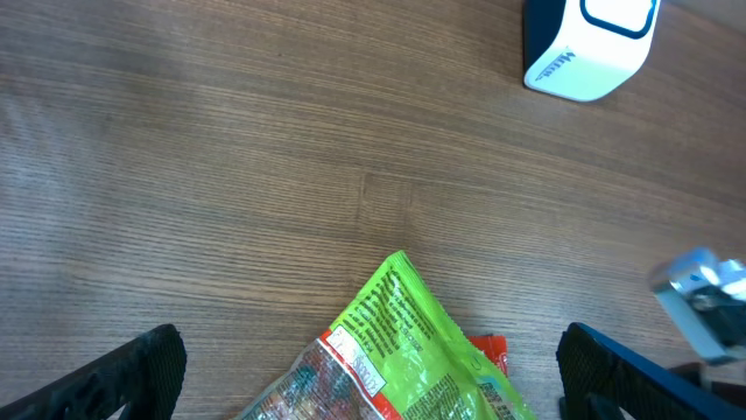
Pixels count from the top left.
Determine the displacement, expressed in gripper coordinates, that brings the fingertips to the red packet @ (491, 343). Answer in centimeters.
right: 8.4 centimeters, down: 13.2 centimeters and forward: 13.1 centimeters
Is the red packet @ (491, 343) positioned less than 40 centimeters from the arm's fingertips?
yes
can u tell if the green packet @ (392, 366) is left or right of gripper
right
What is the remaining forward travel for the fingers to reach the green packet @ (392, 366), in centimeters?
about 9.1 centimeters
